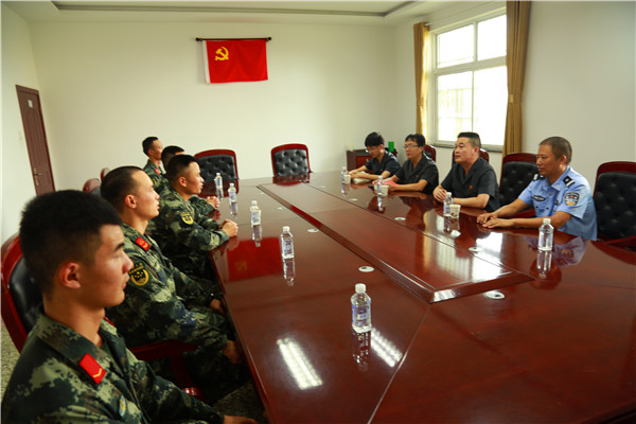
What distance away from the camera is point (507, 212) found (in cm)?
260

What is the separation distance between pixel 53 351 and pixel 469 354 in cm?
97

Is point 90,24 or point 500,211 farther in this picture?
point 90,24

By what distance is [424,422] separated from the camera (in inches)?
34.0

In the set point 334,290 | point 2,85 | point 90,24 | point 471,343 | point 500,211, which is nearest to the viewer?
point 471,343

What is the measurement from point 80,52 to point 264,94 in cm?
271

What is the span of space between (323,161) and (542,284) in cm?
593

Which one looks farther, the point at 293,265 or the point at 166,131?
the point at 166,131

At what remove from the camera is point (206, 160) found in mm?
5016

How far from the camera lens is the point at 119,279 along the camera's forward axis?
904mm

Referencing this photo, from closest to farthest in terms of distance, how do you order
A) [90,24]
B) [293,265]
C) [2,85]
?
[293,265]
[2,85]
[90,24]

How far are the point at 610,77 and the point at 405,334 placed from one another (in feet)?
13.3

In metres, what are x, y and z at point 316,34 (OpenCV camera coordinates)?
(-0.03, -2.98, 6.86)

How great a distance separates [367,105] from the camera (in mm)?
7348

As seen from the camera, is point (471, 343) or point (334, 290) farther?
point (334, 290)

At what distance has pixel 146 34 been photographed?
20.0 ft

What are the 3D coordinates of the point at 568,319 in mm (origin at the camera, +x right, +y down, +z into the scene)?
(765, 328, 1247)

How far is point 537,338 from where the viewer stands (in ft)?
3.77

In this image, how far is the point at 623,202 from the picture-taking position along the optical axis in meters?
2.44

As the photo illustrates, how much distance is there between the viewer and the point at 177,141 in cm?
648

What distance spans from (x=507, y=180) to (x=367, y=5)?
3.82 m

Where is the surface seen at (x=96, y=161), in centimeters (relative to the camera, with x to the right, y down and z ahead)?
(-336, -77, 622)

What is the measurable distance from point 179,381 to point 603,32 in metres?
4.65
